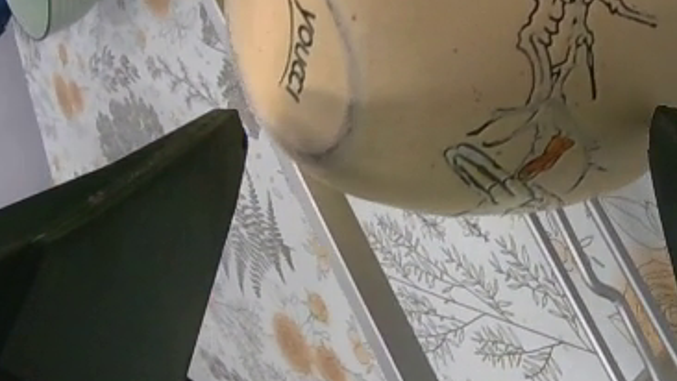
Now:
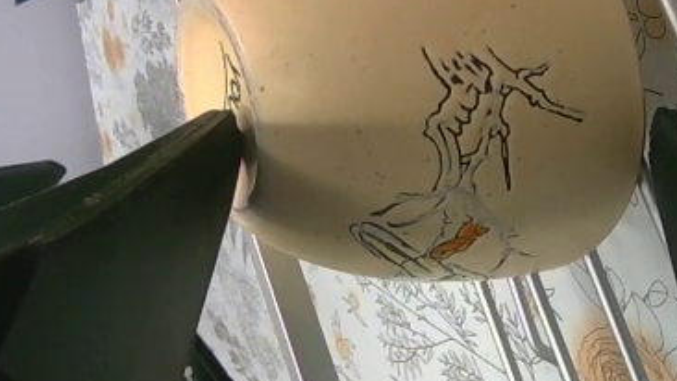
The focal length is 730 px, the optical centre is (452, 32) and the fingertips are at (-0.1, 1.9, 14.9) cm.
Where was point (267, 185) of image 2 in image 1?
[359, 119]
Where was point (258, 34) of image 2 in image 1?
out of view
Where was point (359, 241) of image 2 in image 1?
[452, 167]
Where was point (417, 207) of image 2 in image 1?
[511, 123]
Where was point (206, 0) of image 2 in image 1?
out of view
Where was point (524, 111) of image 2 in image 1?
[605, 19]
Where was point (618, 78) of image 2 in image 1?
out of view
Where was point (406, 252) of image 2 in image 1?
[495, 174]
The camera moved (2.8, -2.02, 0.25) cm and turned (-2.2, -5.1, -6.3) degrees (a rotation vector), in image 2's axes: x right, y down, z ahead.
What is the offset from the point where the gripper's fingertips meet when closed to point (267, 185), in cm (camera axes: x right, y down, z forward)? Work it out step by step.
Same point in image 1: (359, 119)
Lens distortion: small
With the camera's turn undone = (359, 119) rotated by (2.2, 5.1, 6.3) degrees = (417, 83)
Parallax in x = 417 - 267 = 150 px
Pixels from centre = 417 - 452 = -35 px
Depth = (focal length * move right - pixels from centre * move ahead) / parallax = (730 * 2.8 - (-35) * 0.25) / 150 = (2044 - (-8.75)) / 150 = 2052.75 / 150 = 13.7 cm
Right of the camera = (x - centre x) * depth / focal length = (267 - 452) * 13.7 / 730 = -3.5 cm
Down from the camera = (y - centre y) * depth / focal length = (185 - 32) * 13.7 / 730 = 2.9 cm
From the fingertips = (right, down, depth) - fingertips = (-3.5, 2.9, 13.7) - (-0.1, 1.9, 14.9) = (-3.4, 1.0, -1.2) cm
Is that point where the fingertips would close? maybe
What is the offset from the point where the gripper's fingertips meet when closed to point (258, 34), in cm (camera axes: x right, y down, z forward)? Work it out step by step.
Same point in image 1: out of view, so can't triangulate
Depth by eye: about 13.1 cm
Right of the camera = (x - centre x) * depth / focal length = (258 - 452) * 13.1 / 730 = -3.5 cm
Down from the camera = (y - centre y) * depth / focal length = (34 - 32) * 13.1 / 730 = 0.0 cm
From the fingertips = (right, down, depth) - fingertips = (-3.5, 0.0, 13.1) - (-0.1, 1.9, 14.9) = (-3.4, -1.9, -1.8) cm
Is that point where the fingertips would close? no
